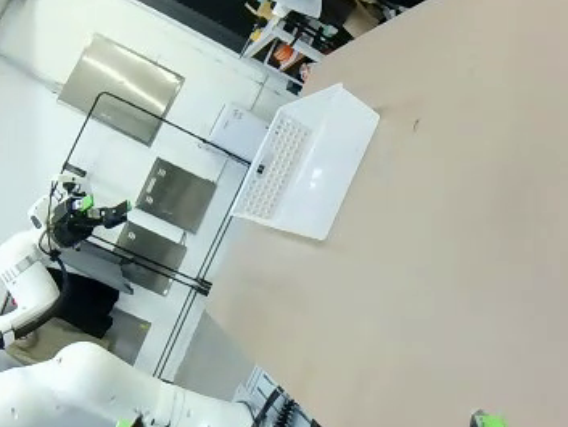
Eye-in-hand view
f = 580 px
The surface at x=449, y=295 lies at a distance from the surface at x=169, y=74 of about 13.6 ft.
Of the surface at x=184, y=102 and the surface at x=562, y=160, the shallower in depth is the surface at x=562, y=160.
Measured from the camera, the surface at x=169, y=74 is 14.2 ft away.
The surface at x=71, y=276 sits 12.9 ft from the camera.
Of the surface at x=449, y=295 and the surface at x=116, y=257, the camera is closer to the surface at x=449, y=295.
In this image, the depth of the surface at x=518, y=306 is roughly 1.3 ft.
